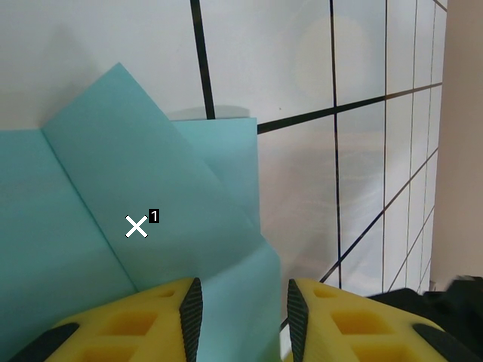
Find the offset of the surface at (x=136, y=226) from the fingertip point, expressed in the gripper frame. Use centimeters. left 3.0 cm, then up 2.6 cm, then back 0.2 cm
